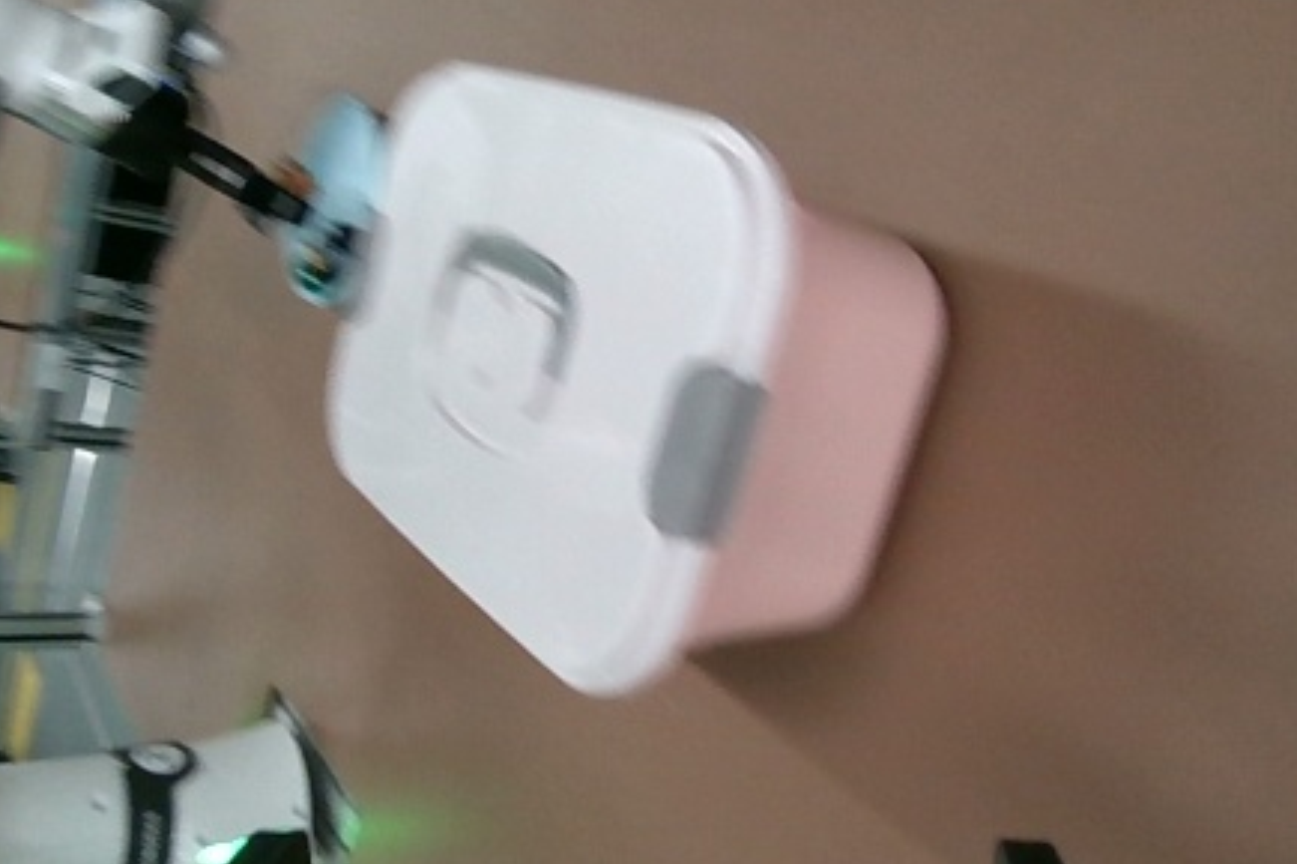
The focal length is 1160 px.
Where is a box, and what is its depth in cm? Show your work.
Pixel: (596, 363)
Edge pixels: (557, 676), (698, 114)
Span in the image = √((698 - 557)² + (676 - 114)²) = 579 px
Real span ≈ 23.3 cm
Depth = focal length · real span / span in the image = 1160 · 23.3 / 579 = 46.7 cm
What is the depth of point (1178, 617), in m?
0.449
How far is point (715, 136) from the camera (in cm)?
43.4
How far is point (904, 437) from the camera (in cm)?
52.5
